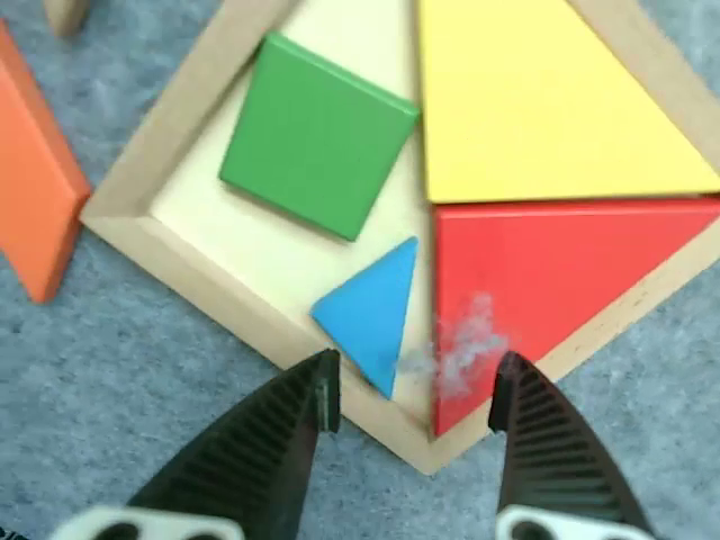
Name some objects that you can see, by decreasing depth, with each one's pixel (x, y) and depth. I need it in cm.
1. wooden puzzle tray: [249, 267], 13.7 cm
2. blue triangle block: [365, 315], 13.2 cm
3. red triangle block: [524, 277], 12.7 cm
4. orange parallelogram block: [43, 188], 12.2 cm
5. green square block: [313, 140], 11.4 cm
6. yellow triangle block: [523, 99], 11.0 cm

